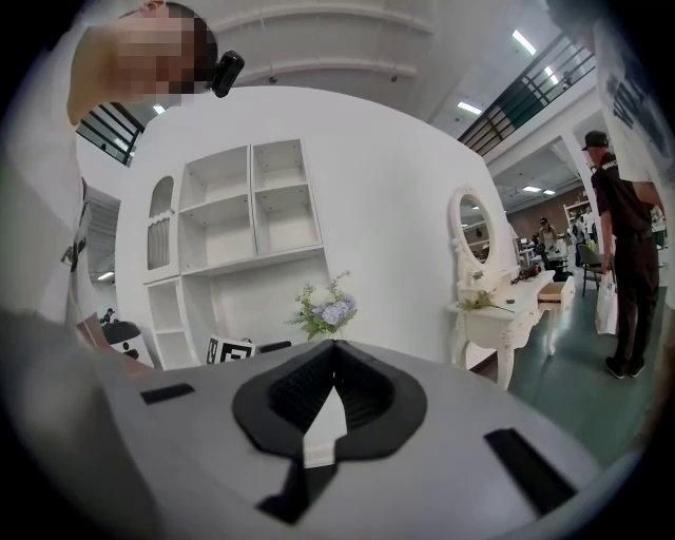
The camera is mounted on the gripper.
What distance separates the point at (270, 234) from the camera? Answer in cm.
roughly 86.2 centimetres
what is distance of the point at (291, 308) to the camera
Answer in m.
roughly 0.882 metres
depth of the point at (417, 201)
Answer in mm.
roughly 997 millimetres
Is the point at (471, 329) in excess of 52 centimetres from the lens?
yes
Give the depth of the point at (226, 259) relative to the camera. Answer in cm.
roughly 80.7 centimetres
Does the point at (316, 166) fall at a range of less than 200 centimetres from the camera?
yes
